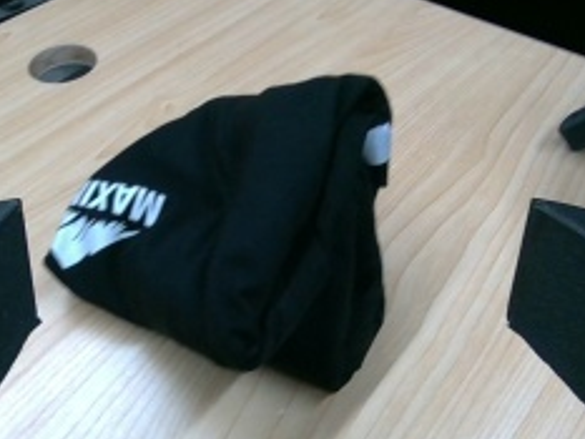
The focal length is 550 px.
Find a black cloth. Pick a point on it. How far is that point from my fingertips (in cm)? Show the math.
Where the fingertips would meet: pixel (272, 257), depth ≈ 11.4 cm
Black cloth: pixel (217, 242), depth ≈ 19.6 cm
Forward = object depth - fingertip depth = 19.6 - 11.4 = 8.2 cm
Right of the fingertips ≈ -1.3 cm
Down from the fingertips ≈ 0.0 cm
Total distance = √(forward² + right² + down²) = √(8.2² + (-1.3)² + 0.0²) = 8.3 cm
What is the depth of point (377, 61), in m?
0.39
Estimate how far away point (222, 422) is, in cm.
22.8
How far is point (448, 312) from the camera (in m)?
0.26
